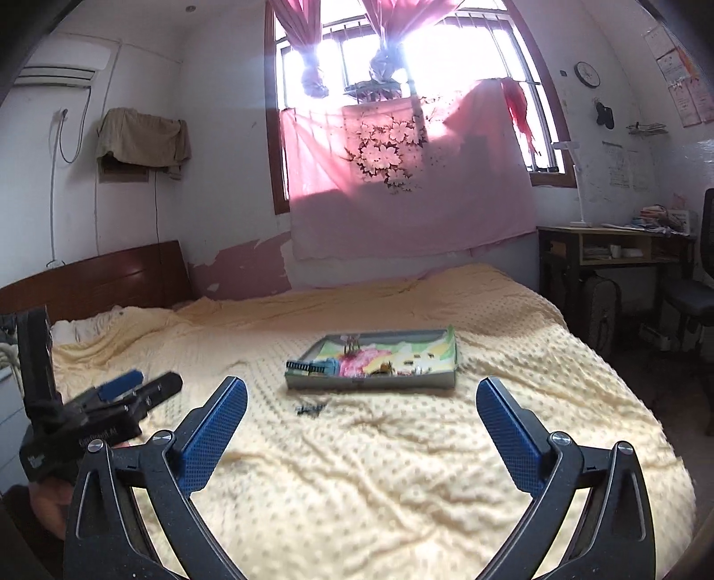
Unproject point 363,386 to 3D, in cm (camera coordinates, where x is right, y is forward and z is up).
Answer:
(0.9, 49.9, -16.1)

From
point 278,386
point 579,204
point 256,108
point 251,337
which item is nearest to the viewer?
point 278,386

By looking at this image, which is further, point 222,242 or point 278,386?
point 222,242

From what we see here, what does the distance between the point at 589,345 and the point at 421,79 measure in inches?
63.28

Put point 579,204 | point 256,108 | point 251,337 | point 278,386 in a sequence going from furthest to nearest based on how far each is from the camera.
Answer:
point 256,108 → point 579,204 → point 251,337 → point 278,386

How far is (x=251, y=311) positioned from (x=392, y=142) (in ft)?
3.914

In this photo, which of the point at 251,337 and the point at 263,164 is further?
the point at 263,164

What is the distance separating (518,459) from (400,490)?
10.61 inches

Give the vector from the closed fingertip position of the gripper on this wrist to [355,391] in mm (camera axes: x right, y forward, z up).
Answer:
(-8, 373, -134)

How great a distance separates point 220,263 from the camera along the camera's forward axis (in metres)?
1.727

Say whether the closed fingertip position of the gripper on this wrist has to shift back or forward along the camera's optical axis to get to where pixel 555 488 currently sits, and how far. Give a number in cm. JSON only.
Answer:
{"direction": "back", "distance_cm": 8.7}

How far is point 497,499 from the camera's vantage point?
0.210m

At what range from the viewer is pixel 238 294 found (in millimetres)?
1755

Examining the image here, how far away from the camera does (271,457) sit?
339mm

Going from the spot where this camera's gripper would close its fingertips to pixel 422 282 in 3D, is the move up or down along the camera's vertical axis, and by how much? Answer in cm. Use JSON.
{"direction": "up", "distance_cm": 12.7}

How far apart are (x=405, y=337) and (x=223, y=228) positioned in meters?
1.512

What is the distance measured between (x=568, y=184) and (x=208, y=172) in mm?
2275

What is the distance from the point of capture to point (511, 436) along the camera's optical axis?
0.243 feet

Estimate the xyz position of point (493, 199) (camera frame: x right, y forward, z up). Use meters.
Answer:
(0.678, 1.202, 0.514)

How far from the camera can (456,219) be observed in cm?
128.6

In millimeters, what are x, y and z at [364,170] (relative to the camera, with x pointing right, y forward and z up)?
(31, 1359, 699)

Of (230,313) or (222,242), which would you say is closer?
(230,313)

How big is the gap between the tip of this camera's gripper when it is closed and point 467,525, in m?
0.237

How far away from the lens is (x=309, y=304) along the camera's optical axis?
4.616ft

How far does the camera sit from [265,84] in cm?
131.3

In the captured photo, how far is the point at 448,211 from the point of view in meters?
1.288

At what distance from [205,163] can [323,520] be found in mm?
2085
